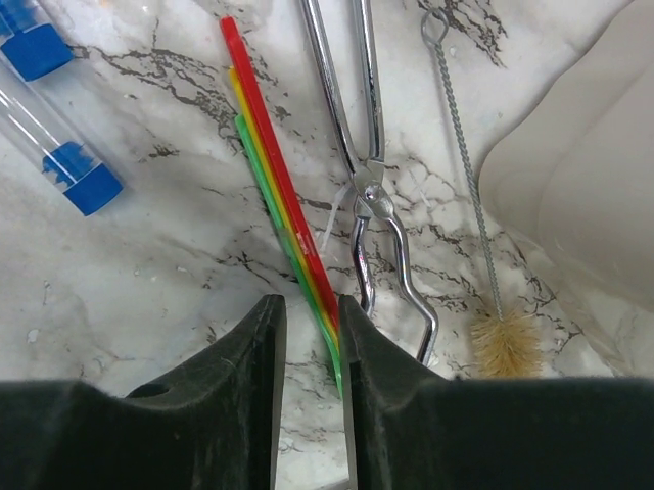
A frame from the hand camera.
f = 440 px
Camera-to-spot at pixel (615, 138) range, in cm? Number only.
11.4
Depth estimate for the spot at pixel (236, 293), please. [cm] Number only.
14.7
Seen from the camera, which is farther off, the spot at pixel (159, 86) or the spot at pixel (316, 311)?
spot at pixel (316, 311)
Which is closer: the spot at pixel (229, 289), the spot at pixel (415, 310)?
spot at pixel (229, 289)
